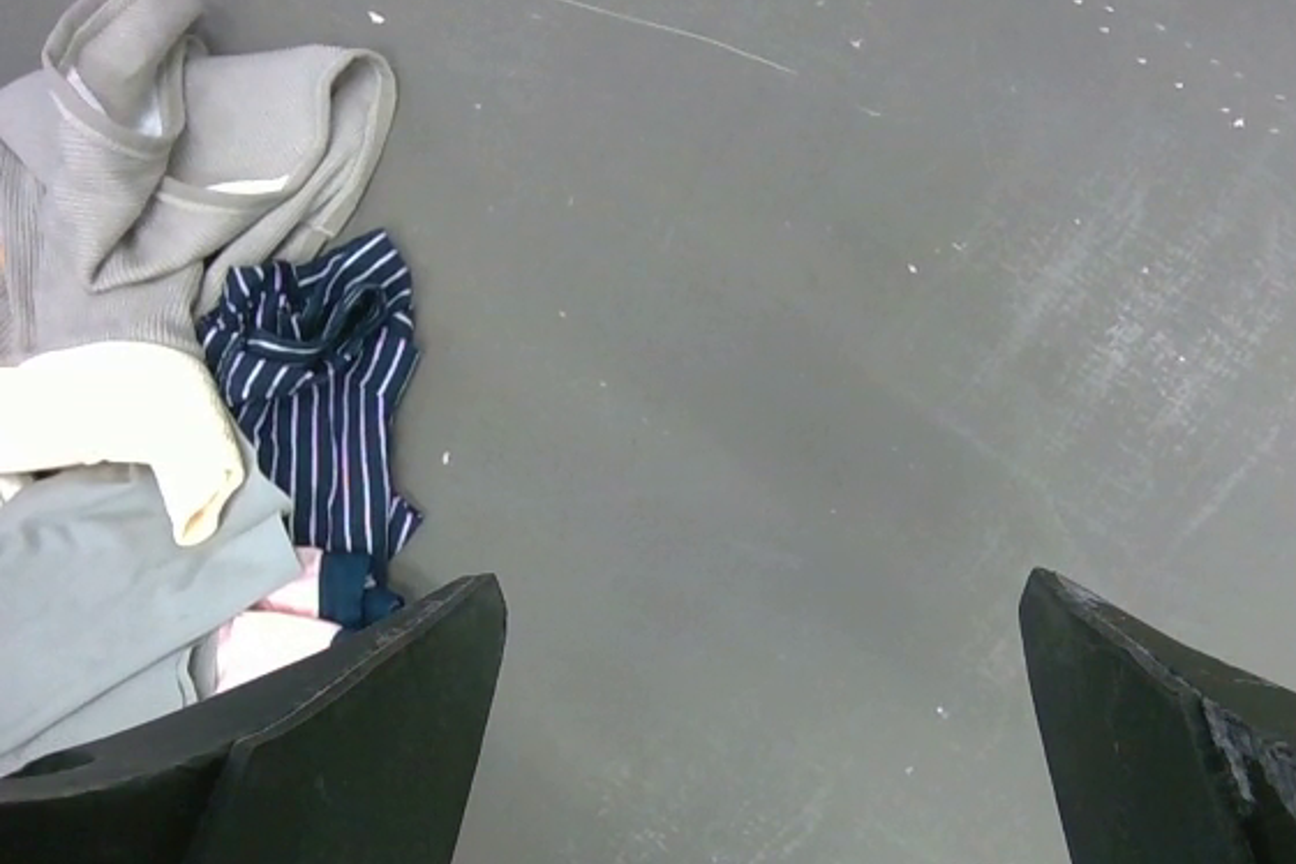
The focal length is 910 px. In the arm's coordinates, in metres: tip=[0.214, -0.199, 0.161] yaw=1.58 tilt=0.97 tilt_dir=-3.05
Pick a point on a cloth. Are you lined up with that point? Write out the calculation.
Cloth: at (310, 343)
Spot straight below the gripper: (818, 581)
Gap right in the picture ≈ -0.152 m
Gap up in the picture ≈ 0.073 m
Picture right, in the arm's axes = (cos(yaw), sin(yaw)) = (cos(1.58), sin(1.58)) = (-0.009, 1.000)
Picture up, in the arm's axes = (-sin(yaw), cos(yaw)) = (-1.000, -0.009)
Move = gap right * picture right + gap up * picture up = -0.152 * (-0.009, 1.000) + 0.073 * (-1.000, -0.009) = (-0.072, -0.153) m
Goal = tip + move = (0.214, -0.199) + (-0.072, -0.153) = (0.142, -0.352) m
Length of the move = sqrt((-0.072)^2 + (-0.153)^2) = 0.169 m
Lined up (within 0.02 m)? 0.169 >= 0.02, so no
